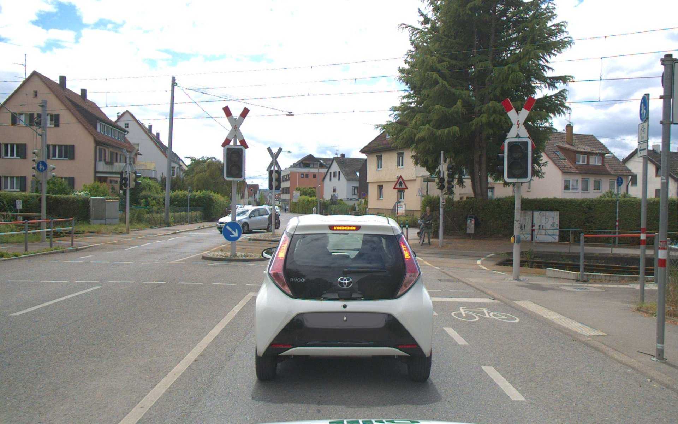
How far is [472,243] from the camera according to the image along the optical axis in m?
26.1

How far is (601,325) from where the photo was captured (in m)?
7.87

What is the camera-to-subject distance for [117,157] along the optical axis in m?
60.9

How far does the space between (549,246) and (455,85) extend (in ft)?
28.0

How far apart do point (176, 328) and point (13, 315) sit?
2.63m

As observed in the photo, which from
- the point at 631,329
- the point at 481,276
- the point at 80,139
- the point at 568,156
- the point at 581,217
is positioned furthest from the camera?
the point at 568,156

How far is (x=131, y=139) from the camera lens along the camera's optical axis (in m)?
79.4

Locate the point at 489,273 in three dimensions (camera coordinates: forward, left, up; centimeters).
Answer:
(1565, -397, -170)

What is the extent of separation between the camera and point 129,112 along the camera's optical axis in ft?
260

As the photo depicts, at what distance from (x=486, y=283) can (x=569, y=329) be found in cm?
509

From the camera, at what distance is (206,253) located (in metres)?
19.7

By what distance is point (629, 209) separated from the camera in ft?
82.8

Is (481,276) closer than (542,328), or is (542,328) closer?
(542,328)

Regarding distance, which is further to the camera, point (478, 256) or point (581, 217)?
point (581, 217)

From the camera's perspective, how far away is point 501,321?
8.21m

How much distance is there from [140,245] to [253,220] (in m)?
11.3

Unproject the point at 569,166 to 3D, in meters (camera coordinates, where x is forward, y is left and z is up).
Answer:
(58.39, -22.98, 4.12)

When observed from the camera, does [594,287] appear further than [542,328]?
Yes

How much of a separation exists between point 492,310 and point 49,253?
1486cm

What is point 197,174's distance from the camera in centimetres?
7361

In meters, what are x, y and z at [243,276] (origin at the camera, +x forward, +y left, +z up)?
(13.12, 2.32, -1.49)

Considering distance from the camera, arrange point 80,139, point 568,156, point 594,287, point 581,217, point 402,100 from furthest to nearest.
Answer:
point 568,156
point 80,139
point 402,100
point 581,217
point 594,287

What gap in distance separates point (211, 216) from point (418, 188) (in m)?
20.6
